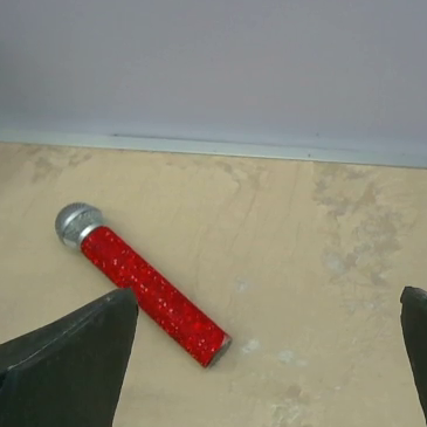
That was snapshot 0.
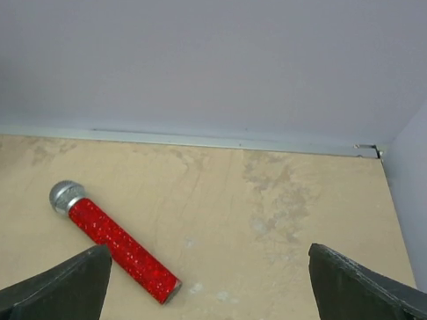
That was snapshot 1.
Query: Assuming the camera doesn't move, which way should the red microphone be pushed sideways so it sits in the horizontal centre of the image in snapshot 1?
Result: right
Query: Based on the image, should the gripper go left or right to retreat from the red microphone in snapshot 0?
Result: right
